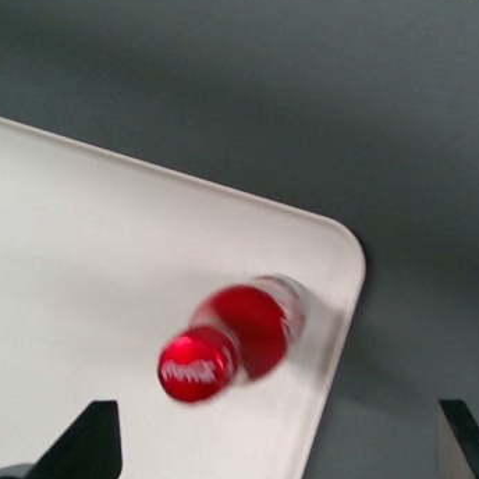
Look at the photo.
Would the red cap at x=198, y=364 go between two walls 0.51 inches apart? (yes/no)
no
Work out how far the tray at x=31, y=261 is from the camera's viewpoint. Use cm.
39.7 centimeters
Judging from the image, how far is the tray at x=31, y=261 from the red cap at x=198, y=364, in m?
0.254 meters
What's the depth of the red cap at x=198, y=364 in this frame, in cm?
20.5 centimeters
